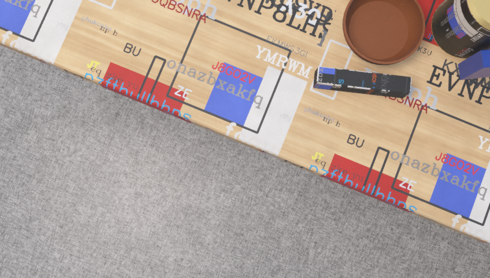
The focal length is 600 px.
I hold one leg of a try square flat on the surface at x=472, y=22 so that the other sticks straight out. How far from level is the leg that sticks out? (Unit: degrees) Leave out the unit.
0
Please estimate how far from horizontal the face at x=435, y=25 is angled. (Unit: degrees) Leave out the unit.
90
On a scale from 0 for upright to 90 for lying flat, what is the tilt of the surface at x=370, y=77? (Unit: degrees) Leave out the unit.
90
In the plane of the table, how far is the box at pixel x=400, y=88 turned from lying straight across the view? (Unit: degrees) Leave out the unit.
6
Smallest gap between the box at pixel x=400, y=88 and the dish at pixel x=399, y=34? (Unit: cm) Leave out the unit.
1.1
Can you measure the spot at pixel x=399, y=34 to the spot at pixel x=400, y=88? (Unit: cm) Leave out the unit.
7.5
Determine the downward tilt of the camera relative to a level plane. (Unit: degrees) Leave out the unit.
83
